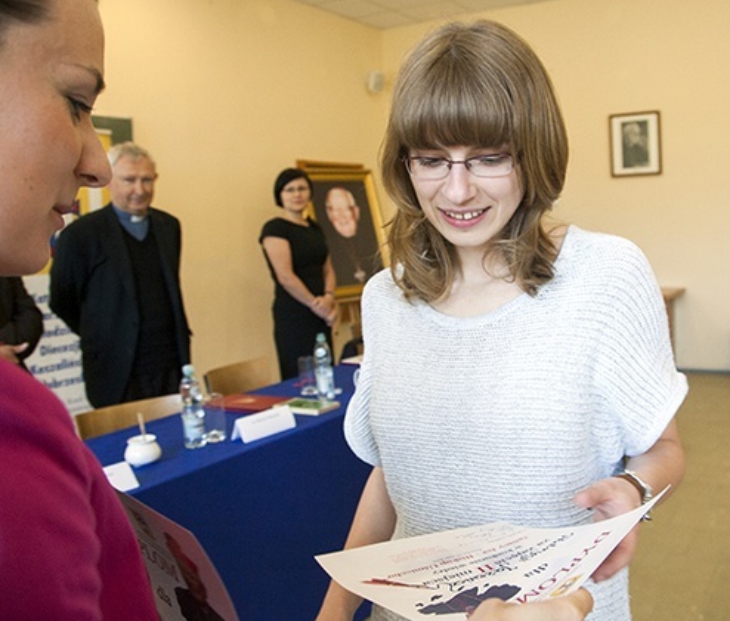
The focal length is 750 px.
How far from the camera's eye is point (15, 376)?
40 cm

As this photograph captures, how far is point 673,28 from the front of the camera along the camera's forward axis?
607cm

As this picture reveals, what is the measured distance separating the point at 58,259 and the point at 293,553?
1.78 meters

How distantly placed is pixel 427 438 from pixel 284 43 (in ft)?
17.9

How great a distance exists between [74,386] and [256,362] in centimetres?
151

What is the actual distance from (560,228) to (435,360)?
0.91ft

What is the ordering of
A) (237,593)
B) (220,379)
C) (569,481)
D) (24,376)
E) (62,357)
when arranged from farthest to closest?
(62,357) → (220,379) → (237,593) → (569,481) → (24,376)

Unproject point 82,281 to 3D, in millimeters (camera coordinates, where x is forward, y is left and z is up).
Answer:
(3388, 1266, 128)

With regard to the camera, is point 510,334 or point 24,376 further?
point 510,334

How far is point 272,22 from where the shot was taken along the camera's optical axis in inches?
231

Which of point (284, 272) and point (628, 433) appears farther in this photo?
point (284, 272)

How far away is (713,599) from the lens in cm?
281

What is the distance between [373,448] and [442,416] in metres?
0.18

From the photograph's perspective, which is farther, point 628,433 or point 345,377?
point 345,377

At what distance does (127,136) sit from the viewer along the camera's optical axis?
4665 millimetres

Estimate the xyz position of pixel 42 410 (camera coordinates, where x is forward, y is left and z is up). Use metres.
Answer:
(0.41, 0.17, -0.05)

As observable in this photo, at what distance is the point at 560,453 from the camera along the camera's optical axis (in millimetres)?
989

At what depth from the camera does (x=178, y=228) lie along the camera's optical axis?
12.3ft

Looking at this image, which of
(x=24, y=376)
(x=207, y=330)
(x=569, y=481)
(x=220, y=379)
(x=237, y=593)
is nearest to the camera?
(x=24, y=376)

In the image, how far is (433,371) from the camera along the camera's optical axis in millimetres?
1087

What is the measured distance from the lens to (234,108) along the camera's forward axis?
5518 mm

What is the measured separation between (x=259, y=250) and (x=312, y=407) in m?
3.13

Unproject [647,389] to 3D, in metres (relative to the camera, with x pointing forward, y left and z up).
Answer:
(1.00, -0.38, -0.11)
